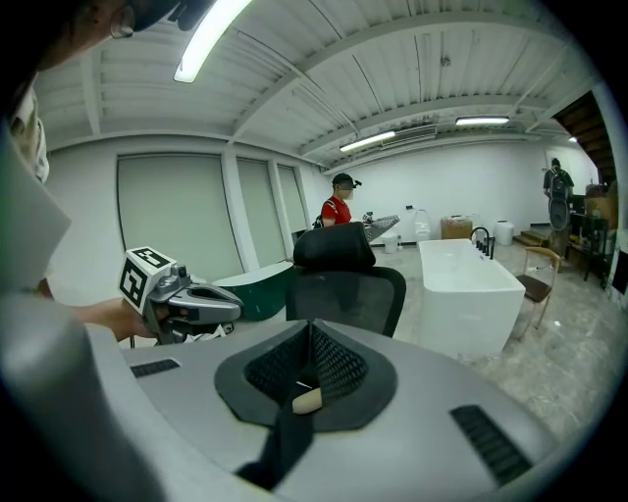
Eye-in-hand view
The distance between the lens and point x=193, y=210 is 173.2 cm.
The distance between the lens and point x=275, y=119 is 187.3 cm.
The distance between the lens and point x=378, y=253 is 359.3 cm.
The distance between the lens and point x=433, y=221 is 305.7 cm.
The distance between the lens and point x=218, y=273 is 202.1 cm.
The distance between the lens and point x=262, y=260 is 264.4 cm.
